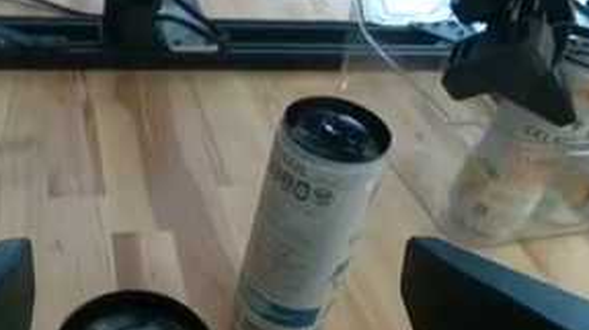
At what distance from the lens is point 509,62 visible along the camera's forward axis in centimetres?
41.1

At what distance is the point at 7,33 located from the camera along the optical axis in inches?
23.13

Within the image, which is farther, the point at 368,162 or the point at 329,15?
the point at 329,15

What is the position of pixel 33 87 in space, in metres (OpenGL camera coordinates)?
(-0.237, 0.071, -0.577)

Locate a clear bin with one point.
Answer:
(429, 191)

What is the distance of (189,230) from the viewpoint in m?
0.483

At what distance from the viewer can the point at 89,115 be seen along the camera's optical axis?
1.845 ft

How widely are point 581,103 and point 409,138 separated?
18.3cm

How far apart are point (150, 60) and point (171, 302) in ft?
1.438

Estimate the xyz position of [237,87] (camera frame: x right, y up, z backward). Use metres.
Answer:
(-0.057, 0.076, -0.651)

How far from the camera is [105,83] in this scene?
0.609 metres

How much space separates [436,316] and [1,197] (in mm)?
428

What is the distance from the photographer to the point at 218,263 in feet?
1.524

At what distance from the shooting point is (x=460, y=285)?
0.095m

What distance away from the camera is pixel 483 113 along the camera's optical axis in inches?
20.73

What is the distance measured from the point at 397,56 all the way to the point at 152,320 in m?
0.556

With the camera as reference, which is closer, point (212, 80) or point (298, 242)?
point (298, 242)

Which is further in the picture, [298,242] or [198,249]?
[198,249]
